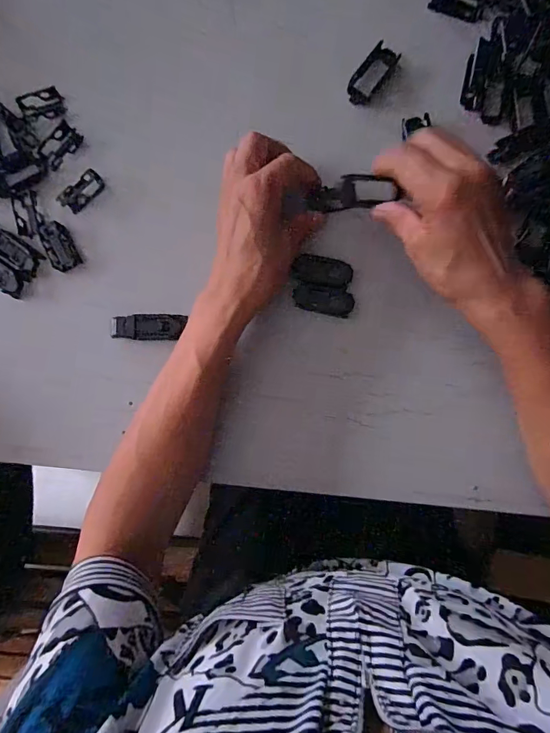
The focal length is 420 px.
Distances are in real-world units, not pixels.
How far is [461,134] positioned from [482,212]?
13.9 centimetres

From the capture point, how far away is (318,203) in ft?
1.12

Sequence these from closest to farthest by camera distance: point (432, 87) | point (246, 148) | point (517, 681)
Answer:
point (517, 681)
point (246, 148)
point (432, 87)

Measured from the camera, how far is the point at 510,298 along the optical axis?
0.890 ft

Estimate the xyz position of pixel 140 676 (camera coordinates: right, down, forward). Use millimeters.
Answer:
(-75, 173, 237)

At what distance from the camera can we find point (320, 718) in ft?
0.65

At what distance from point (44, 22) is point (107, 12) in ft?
0.19

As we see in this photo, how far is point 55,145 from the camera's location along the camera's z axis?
0.37 metres

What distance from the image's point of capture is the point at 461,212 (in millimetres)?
251

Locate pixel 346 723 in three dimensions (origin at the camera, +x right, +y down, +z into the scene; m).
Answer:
(0.034, 0.169, 0.199)

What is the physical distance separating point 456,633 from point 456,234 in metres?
0.23

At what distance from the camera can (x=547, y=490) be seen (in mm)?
314

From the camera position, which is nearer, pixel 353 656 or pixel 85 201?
pixel 353 656

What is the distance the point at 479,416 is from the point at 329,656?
0.887ft

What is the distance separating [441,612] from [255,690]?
11.2 centimetres

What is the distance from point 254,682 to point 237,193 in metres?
0.30

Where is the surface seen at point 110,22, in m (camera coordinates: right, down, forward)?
(-0.150, -0.314, 0.380)

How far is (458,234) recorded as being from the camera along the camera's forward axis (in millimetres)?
258

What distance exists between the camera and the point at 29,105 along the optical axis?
370 millimetres

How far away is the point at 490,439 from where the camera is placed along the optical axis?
0.41 m

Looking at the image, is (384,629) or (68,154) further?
(68,154)

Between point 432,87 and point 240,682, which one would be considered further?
point 432,87

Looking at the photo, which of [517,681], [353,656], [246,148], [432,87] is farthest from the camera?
[432,87]
